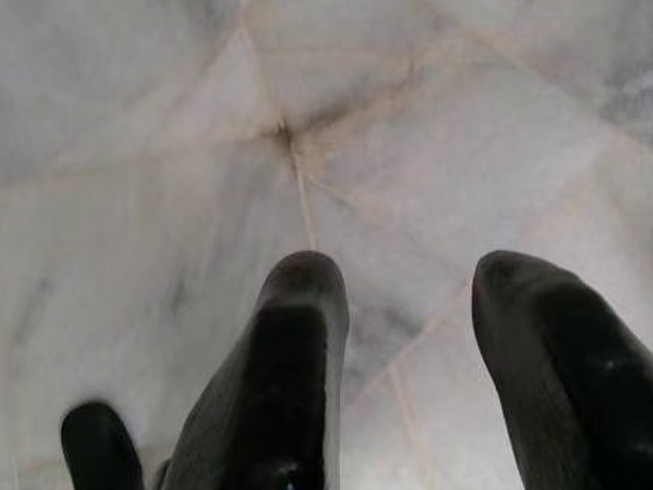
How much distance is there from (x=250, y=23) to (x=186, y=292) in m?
0.325

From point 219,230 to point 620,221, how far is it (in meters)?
0.446

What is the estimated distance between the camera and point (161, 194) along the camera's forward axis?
0.699 metres

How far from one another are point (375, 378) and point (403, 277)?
113 millimetres

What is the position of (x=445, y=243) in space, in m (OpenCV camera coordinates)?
(0.131, -0.002, 0.664)

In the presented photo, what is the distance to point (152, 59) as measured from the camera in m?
0.721

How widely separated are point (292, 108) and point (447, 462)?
42.6cm

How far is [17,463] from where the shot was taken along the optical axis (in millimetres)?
684

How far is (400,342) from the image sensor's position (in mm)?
658

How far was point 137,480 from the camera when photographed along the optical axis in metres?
0.587

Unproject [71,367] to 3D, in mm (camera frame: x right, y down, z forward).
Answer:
(-286, 137, 688)

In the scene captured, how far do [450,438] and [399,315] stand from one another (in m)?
0.140

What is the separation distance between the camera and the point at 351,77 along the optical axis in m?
0.693

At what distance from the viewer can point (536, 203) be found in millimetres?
659

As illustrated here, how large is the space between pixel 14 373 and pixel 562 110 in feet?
2.247

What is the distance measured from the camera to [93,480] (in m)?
0.569

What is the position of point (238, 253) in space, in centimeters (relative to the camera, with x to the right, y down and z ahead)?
(-9.8, 1.0, 68.4)

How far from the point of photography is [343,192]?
0.680m
